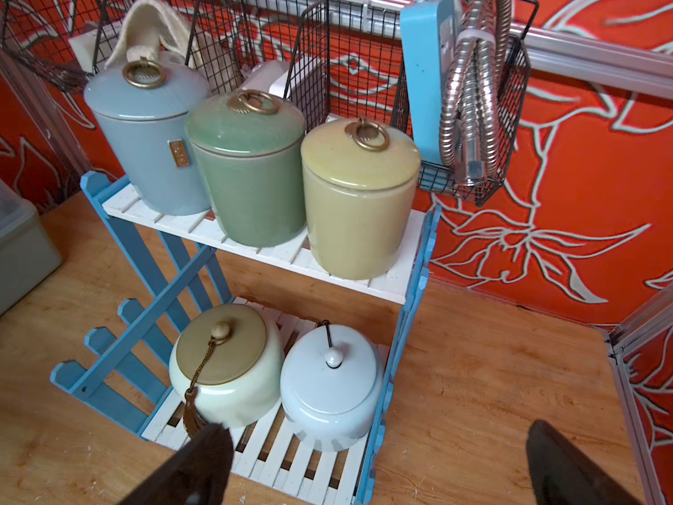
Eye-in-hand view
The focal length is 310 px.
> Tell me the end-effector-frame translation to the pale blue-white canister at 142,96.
0.161 m left, 0.089 m up, 0.170 m forward.
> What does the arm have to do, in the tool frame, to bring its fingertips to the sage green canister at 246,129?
0.085 m left, 0.071 m up, 0.148 m forward.
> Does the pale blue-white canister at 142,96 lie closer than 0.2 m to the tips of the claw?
No.
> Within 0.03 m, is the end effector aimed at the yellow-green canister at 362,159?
No.
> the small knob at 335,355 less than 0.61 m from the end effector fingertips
Yes.
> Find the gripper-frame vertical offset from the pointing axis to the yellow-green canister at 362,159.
0.057 m up.
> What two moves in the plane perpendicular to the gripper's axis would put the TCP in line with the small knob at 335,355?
0.047 m left, 0.146 m down.
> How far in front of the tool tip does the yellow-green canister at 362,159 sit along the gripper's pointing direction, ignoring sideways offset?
0.127 m.
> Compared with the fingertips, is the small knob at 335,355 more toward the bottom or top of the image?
Top.
